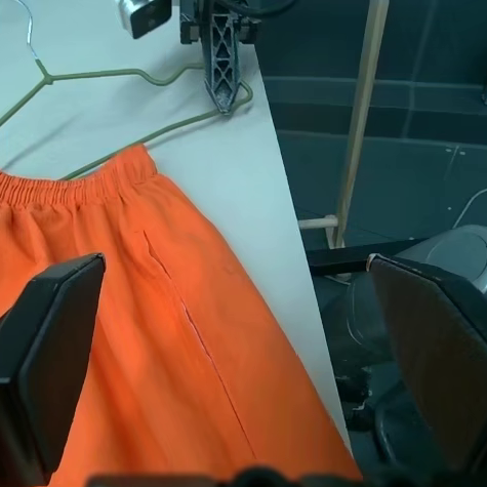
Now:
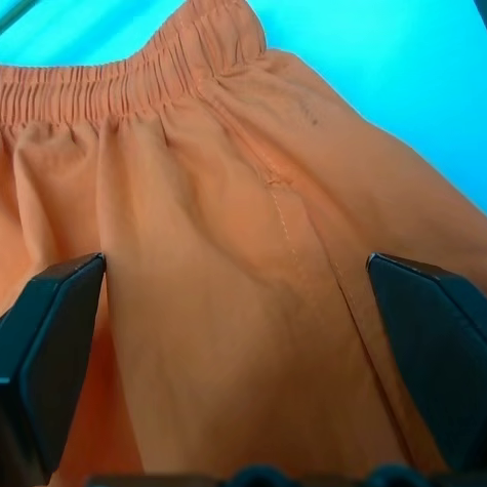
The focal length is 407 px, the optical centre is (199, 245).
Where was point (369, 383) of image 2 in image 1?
out of view
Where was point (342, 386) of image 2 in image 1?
out of view
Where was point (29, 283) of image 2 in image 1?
on the gripper
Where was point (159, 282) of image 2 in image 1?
hidden
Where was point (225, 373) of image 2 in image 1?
out of view
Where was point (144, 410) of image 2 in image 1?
out of view
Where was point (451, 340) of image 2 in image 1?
on the gripper
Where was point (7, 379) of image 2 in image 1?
on the gripper
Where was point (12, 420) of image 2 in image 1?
on the gripper
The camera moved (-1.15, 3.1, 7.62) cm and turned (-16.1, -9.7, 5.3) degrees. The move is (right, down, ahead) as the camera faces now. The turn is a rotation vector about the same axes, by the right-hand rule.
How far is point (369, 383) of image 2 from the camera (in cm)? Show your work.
Same point in image 1: out of view, so can't triangulate
Depth ≈ 8.8 cm
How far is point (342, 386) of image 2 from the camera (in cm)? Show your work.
Same point in image 1: out of view, so can't triangulate
Depth ≈ 8.8 cm
